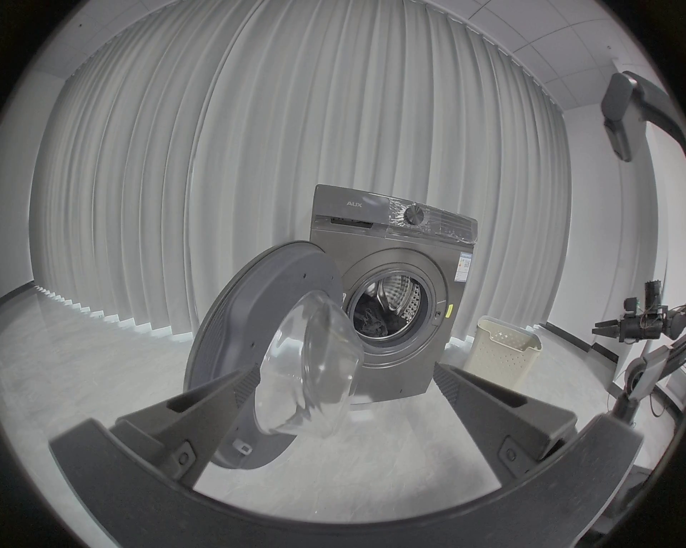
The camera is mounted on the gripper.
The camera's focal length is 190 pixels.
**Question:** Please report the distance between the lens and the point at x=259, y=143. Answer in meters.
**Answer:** Somewhere near 0.736 meters.

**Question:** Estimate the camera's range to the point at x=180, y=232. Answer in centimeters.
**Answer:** Somewhere near 78.2 centimeters.

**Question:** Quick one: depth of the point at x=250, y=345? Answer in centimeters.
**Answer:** 18.6 centimeters or so.

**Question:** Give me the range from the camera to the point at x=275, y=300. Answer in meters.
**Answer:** The depth is 0.221 meters.

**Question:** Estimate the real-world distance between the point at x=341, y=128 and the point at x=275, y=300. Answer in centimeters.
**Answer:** About 99.7 centimeters.

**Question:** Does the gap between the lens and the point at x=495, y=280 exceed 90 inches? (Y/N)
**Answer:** N

